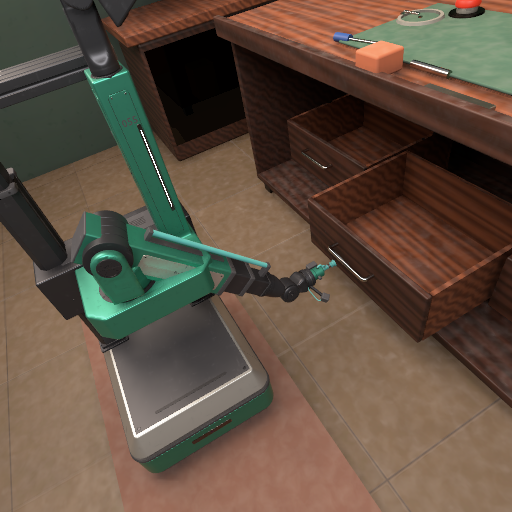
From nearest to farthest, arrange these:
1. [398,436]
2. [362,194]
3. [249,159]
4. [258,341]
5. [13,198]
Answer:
[13,198] → [398,436] → [258,341] → [362,194] → [249,159]

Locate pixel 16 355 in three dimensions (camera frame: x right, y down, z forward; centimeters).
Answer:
(-109.2, 45.3, 175.6)

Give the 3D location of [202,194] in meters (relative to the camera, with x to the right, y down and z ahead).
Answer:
(-0.335, -0.385, 2.413)

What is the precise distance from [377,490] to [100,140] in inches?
116.01

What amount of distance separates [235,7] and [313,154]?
1114 mm

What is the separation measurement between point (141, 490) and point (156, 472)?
9.0 cm

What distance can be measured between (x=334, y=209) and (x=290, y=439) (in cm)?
91.3

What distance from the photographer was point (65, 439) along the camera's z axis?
1.432 meters

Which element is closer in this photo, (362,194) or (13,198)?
(13,198)

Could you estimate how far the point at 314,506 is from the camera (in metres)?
1.140

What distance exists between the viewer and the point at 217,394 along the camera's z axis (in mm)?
1197

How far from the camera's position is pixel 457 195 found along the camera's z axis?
151.3cm

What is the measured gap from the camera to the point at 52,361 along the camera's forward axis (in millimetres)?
1697

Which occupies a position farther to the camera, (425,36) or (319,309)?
(319,309)

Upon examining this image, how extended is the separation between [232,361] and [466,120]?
0.929 m

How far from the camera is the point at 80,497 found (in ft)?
4.201

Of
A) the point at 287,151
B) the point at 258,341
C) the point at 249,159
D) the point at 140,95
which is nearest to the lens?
the point at 258,341

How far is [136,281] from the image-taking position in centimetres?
92.8

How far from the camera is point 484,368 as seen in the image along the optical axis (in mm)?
1231

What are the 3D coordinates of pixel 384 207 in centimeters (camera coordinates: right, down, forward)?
(59.1, -22.3, 177.2)

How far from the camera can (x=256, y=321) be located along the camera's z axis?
1.660m

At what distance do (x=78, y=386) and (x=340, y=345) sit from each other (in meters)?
1.080

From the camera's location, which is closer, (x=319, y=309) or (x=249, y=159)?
(x=319, y=309)
